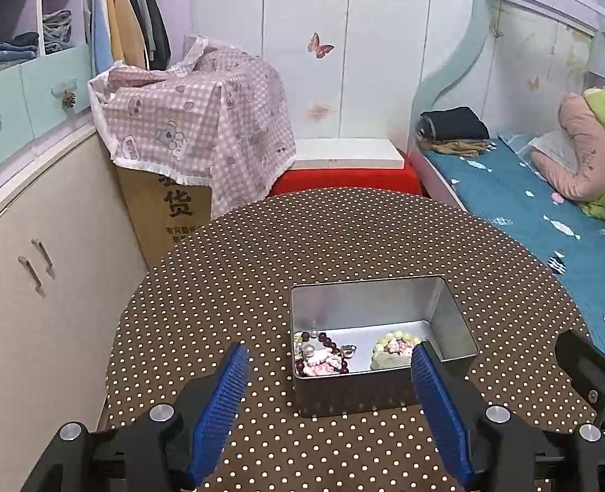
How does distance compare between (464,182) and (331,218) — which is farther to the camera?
(464,182)

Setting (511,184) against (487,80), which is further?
(487,80)

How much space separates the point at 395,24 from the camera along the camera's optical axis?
133.4 cm

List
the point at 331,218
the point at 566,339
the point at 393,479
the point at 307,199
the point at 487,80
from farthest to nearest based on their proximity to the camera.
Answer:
1. the point at 487,80
2. the point at 307,199
3. the point at 331,218
4. the point at 393,479
5. the point at 566,339

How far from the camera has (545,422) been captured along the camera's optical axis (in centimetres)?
21.8

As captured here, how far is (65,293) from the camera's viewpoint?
2.520ft

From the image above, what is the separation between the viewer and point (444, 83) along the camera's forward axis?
1.478 metres

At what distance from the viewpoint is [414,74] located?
58.61 inches

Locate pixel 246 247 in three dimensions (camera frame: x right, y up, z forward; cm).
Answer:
(-7.6, -0.2, 45.1)

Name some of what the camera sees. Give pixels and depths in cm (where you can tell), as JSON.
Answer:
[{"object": "pale green bracelet", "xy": [393, 348]}, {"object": "tin", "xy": [374, 302], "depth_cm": 30.7}, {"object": "bed", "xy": [591, 254], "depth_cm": 84.1}, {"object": "pink checked cloth", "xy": [201, 118], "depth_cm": 89.5}, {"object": "dark red bracelet", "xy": [318, 362]}, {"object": "dotted table", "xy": [277, 248], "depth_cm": 44.6}]

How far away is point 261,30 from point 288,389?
1605 mm

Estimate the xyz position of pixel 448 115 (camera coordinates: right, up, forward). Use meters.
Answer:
(0.698, 0.650, 1.440)

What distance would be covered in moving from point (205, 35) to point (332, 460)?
1.717m

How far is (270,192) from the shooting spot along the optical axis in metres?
1.463

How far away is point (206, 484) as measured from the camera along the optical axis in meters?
0.208

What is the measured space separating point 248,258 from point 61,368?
72.5 centimetres

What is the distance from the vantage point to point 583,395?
83mm

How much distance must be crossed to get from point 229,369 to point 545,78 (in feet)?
7.043
